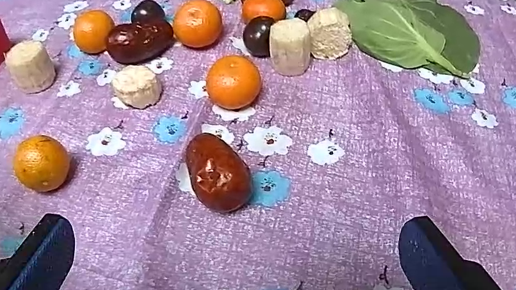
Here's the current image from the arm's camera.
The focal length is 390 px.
The vector from the brown date at (218, 175) to the orange at (233, 82) has a length of 2.8 inches.
The maximum extent of the brown date at (218, 175) is roughly 1.7 inches.
Looking at the orange at (233, 82) and the brown date at (218, 175), the one further back is the orange.
The brown date at (218, 175) measures 1.1 inches across.
The true width of the orange at (233, 82) is 1.3 inches.
